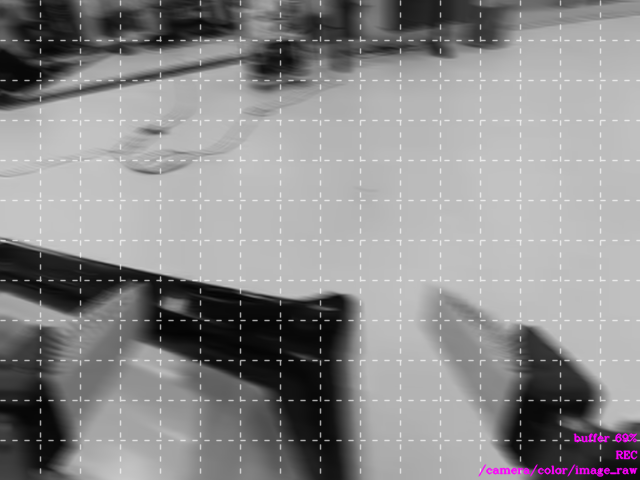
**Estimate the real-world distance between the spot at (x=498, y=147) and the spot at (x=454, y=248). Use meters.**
0.83 m

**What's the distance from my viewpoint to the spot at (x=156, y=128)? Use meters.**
2.58 m

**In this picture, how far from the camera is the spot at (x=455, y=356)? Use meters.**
0.17 m

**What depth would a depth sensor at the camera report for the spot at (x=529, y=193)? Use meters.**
1.53 m

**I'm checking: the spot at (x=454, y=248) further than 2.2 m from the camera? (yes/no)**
no

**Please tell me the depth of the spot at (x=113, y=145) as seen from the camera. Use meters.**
2.43 m

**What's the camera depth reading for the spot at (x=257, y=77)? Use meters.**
2.93 m

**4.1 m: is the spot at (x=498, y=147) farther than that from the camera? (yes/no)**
no

